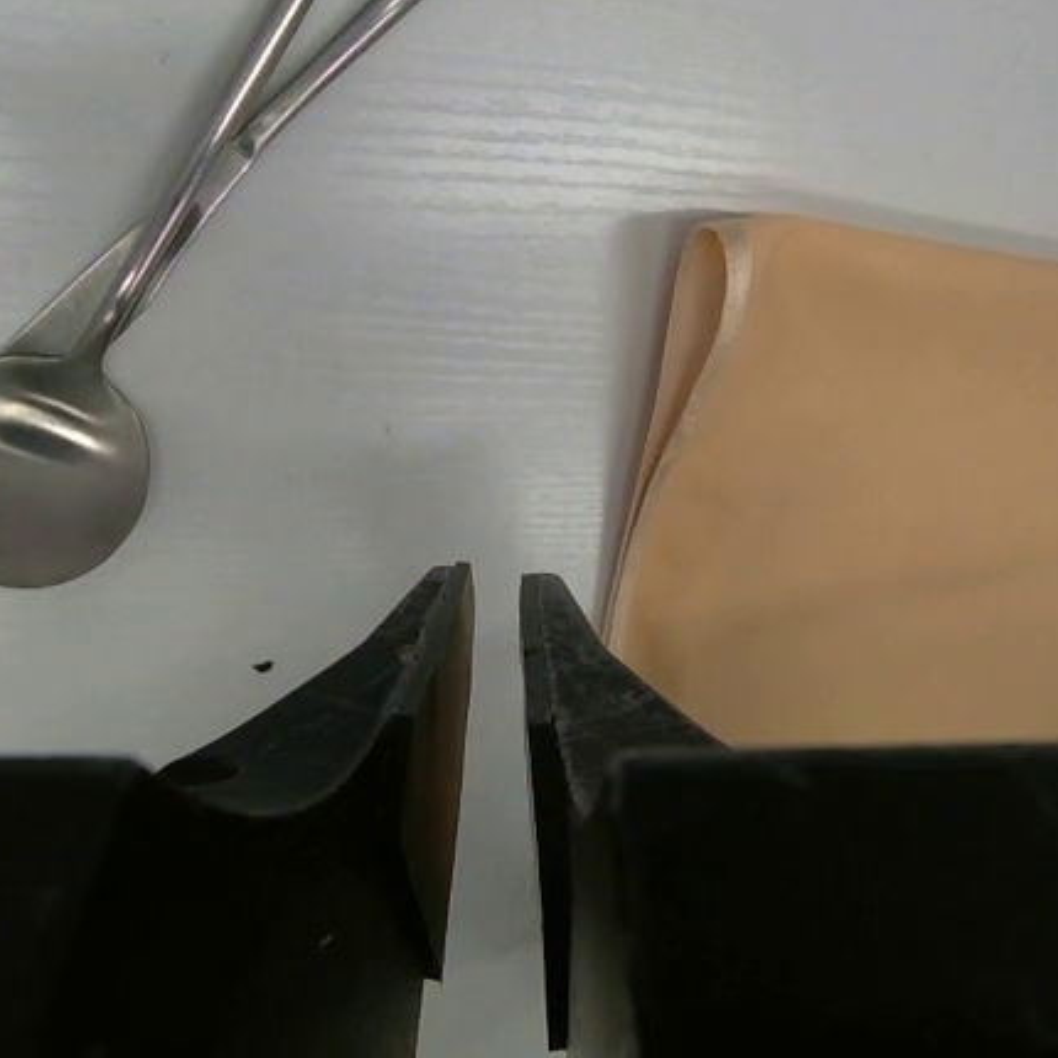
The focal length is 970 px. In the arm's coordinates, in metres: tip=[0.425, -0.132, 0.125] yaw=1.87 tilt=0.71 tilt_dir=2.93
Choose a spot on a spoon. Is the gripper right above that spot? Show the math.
Spoon: pixel (28, 456)
Going straight down, the gripper lands at: (340, 434)
Error right in the image: about -0.070 m
Error up in the image: about 0.006 m (measured parallel to the ground, though from here the point appears below the landing spot)
Image right, in the arm's axes = (cos(yaw), sin(yaw)) = (cos(1.87), sin(1.87)) = (-0.295, 0.956)
Image up, in the arm's axes = (-sin(yaw), cos(yaw)) = (-0.956, -0.295)
Move = error right * image right + error up * image up = -0.070 * (-0.295, 0.956) + 0.006 * (-0.956, -0.295) = (0.015, -0.069) m
Target = tip + move = (0.425, -0.132) + (0.015, -0.069) = (0.440, -0.201) m
Distance to move = sqrt(0.015^2 + (-0.069)^2) = 0.071 m
Lined up (within 0.02 m)? 0.071 >= 0.02, so no
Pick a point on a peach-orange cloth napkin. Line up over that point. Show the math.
Peach-orange cloth napkin: pixel (921, 444)
Going straight down, the gripper lands at: (340, 434)
Error right in the image: about 0.197 m
Error up in the image: about -0.023 m
Image right, in the arm's axes = (cos(yaw), sin(yaw)) = (cos(1.87), sin(1.87)) = (-0.295, 0.956)
Image up, in the arm's axes = (-sin(yaw), cos(yaw)) = (-0.956, -0.295)
Move = error right * image right + error up * image up = 0.197 * (-0.295, 0.956) + (-0.023) * (-0.956, -0.295) = (-0.036, 0.195) m
Target = tip + move = (0.425, -0.132) + (-0.036, 0.195) = (0.389, 0.063) m
Distance to move = sqrt((-0.036)^2 + 0.195^2) = 0.198 m
Lined up already (within 0.02 m)? 0.198 >= 0.02, so no
